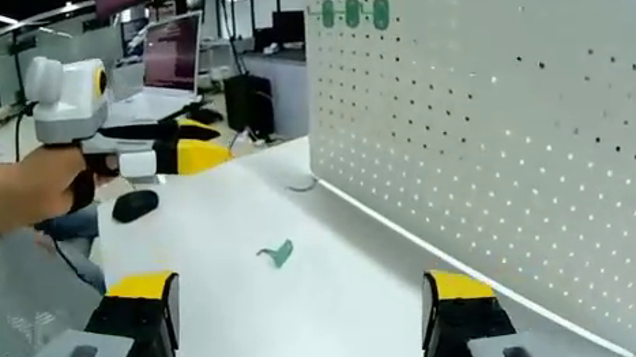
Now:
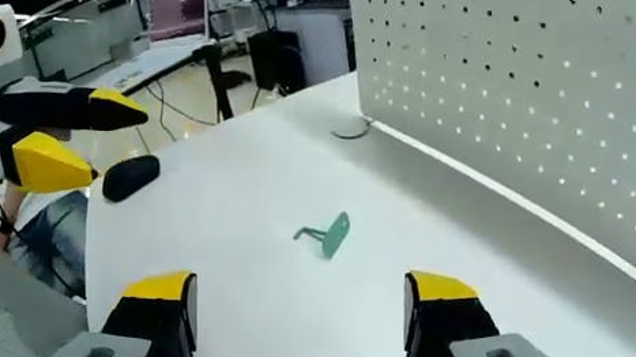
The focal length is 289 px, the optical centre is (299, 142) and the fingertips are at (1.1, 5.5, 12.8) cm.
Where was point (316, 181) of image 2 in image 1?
[273, 220]
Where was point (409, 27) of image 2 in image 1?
[346, 118]
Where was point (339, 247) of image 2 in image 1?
[285, 262]
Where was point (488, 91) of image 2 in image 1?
[410, 167]
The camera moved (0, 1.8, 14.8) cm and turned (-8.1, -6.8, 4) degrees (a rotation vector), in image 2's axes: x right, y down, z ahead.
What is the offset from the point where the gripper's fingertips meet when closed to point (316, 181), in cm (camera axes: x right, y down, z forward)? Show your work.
Match in image 1: (273, 220)
Lens distortion: small
Without the rotation = (273, 220) rotated by (8.1, 6.8, -4) degrees = (312, 178)
Disparity in x = 312 - 316 = -4 px, too small to triangulate
Depth ~ 32.3 cm
Right of the camera = (x - centre x) * depth / focal length = (316 - 299) * 32.3 / 289 = 1.9 cm
Down from the camera = (y - centre y) * depth / focal length = (181 - 142) * 32.3 / 289 = 4.4 cm
Offset = (right, down, depth) - fingertips = (1.9, 4.4, 32.3) - (1.1, 5.5, 12.8) = (0.8, -1.1, 19.5) cm
Between the fingers? no
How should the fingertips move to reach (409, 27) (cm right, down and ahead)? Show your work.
Match in image 1: (346, 118)
Lens distortion: too large to triangulate
Depth ~ 28.0 cm
Right of the camera ~ 11.9 cm
Down from the camera ~ -12.5 cm
Offset = (right, down, depth) - fingertips = (11.9, -12.5, 28.0) - (1.1, 5.5, 12.8) = (10.8, -18.0, 15.2) cm
Between the fingers? no
